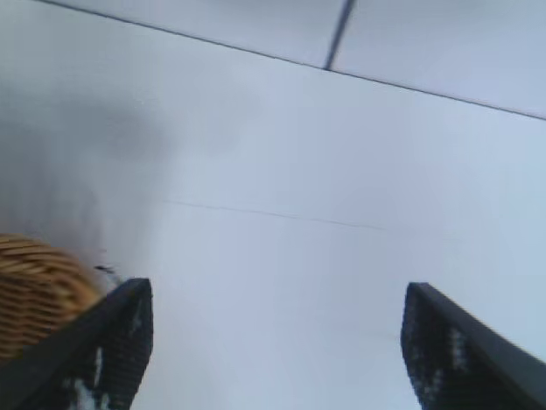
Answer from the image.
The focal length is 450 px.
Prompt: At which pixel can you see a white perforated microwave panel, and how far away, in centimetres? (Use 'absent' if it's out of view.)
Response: absent

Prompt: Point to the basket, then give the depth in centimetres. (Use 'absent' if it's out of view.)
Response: (34,288), 30.5 centimetres

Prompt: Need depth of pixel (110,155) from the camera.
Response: 31.8 centimetres.

